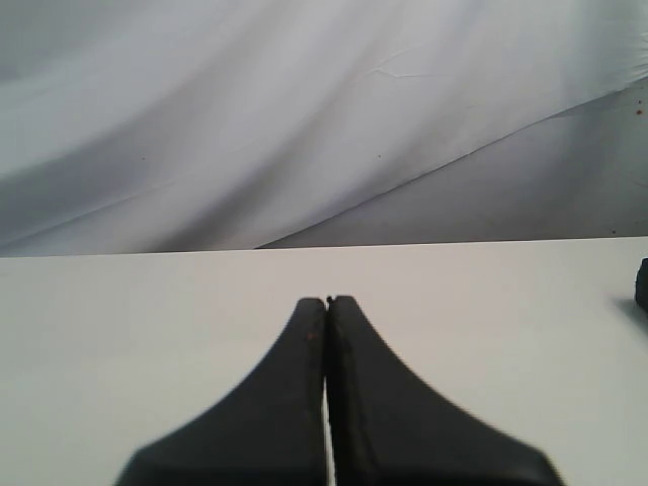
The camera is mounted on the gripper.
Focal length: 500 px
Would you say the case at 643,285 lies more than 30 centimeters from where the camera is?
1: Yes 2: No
1
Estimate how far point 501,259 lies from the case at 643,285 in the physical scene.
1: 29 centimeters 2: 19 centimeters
2
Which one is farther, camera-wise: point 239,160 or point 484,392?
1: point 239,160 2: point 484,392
1
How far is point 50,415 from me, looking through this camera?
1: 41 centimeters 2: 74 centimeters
1
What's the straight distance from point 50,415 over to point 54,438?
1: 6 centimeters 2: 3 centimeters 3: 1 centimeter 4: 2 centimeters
2
